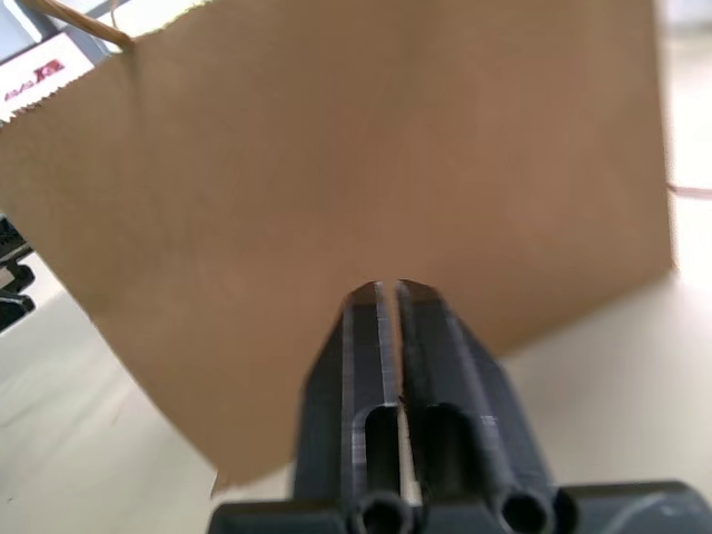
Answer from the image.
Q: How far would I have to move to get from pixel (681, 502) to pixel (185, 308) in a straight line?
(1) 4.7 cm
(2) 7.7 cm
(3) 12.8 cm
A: 3
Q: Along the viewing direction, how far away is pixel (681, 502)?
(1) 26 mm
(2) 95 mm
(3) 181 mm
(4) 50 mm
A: 4
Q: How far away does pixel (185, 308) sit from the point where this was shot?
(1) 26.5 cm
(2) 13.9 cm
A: 2
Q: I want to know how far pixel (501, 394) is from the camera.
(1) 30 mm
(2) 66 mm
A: 2
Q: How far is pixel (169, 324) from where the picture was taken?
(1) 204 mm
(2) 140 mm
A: 2
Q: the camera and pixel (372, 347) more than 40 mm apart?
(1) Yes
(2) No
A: 1
